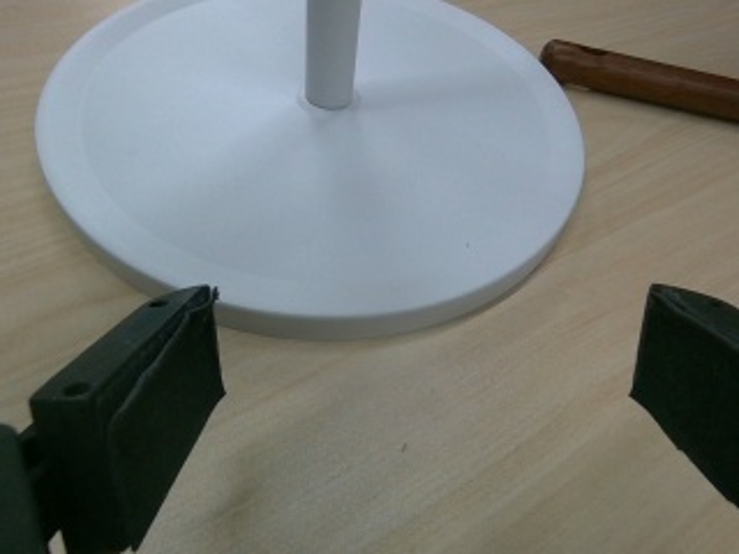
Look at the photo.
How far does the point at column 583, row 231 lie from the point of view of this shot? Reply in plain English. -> The z-distance from the camera to the point at column 583, row 231 is 18.8 centimeters.
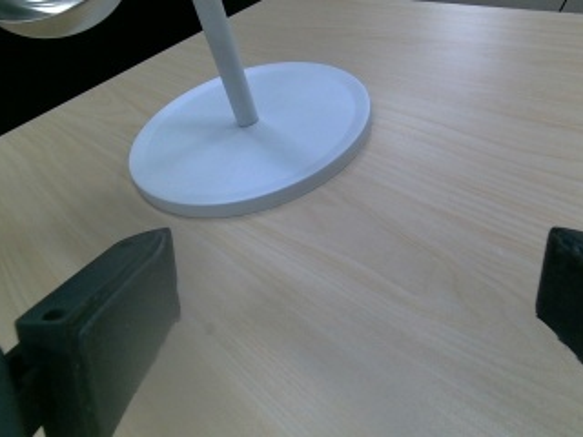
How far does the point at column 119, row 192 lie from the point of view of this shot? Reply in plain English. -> The z-distance from the camera to the point at column 119, row 192 is 32.9 centimeters.
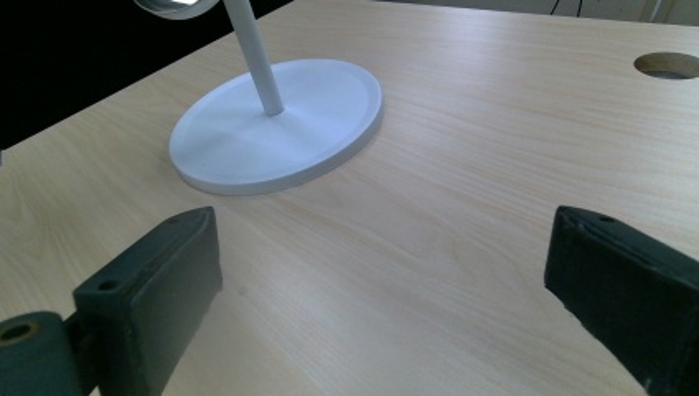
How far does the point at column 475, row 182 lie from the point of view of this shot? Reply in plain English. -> The z-distance from the camera to the point at column 475, row 182 is 24.8 centimeters.
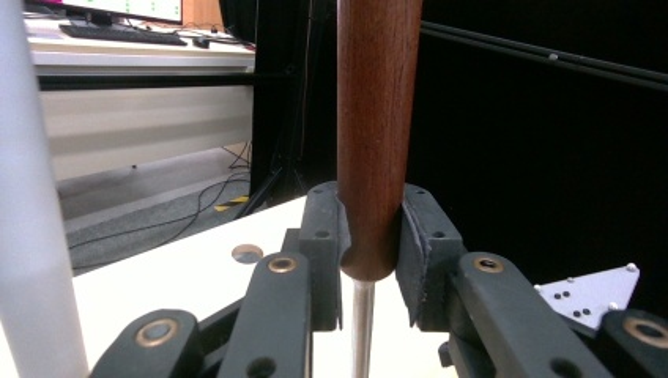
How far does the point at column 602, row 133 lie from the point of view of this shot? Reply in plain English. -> The z-distance from the camera to the point at column 602, row 133 is 92.5 centimeters.
